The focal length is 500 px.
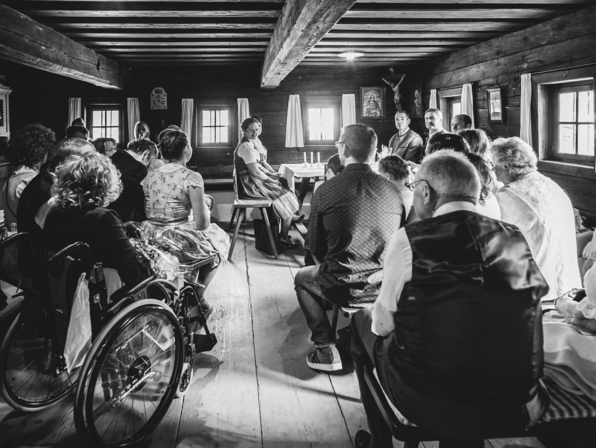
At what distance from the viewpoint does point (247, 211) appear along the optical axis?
8.05m

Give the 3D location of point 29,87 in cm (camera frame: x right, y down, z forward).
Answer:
(-505, -256, 949)

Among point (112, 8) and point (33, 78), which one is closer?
point (112, 8)

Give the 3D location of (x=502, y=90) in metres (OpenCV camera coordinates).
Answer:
(2.56, -1.67, 6.26)

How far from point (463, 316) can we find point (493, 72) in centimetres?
592

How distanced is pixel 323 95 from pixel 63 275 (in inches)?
331

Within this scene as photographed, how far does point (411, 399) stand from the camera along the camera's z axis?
4.99 feet

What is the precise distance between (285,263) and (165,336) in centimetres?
283

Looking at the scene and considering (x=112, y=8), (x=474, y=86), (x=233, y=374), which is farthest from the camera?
(x=474, y=86)

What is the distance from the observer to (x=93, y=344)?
1.92 metres

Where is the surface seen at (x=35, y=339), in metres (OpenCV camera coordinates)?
(-1.44, 0.63, 2.76)

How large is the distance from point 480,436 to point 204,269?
7.79 ft

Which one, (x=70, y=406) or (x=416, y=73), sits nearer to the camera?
(x=70, y=406)

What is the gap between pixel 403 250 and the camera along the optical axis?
4.82 feet

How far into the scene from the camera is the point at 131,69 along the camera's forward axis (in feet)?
30.6

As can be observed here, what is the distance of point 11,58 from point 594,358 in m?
5.25

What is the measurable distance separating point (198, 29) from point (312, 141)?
4797 mm

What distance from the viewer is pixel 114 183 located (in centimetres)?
233

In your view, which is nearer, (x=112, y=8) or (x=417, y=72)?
(x=112, y=8)

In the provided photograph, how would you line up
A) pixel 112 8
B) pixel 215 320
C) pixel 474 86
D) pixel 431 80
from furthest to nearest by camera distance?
pixel 431 80 → pixel 474 86 → pixel 112 8 → pixel 215 320

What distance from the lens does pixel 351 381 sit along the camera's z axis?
269 centimetres

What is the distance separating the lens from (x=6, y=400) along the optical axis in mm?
2269

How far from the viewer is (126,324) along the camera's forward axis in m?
2.04
